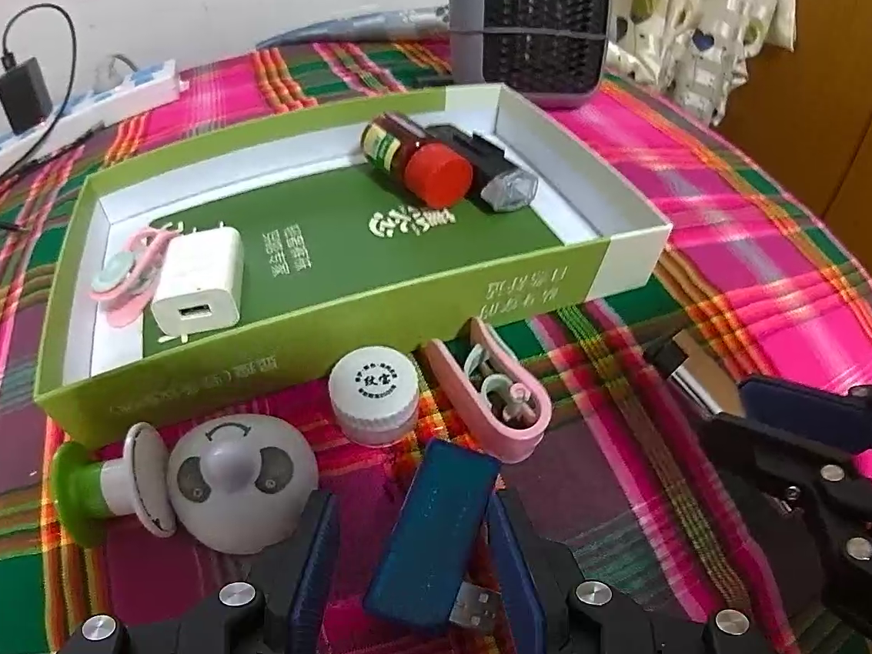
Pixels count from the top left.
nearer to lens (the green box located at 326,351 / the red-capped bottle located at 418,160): The green box.
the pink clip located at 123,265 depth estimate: 16 centimeters.
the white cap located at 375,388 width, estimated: 3 centimeters.
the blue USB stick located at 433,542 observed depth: 12 centimeters.
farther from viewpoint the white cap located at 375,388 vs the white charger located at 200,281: The white charger.
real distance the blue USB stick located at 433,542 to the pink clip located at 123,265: 16 centimeters.
